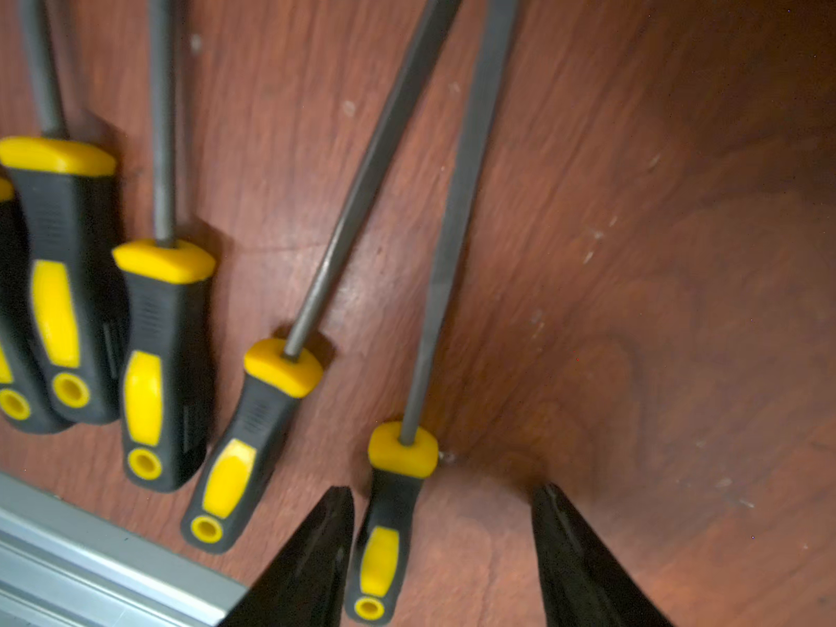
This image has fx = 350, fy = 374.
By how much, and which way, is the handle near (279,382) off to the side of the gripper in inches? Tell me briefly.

Just about 1.6 inches left.

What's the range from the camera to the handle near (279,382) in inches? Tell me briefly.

Close to 3.2 inches.

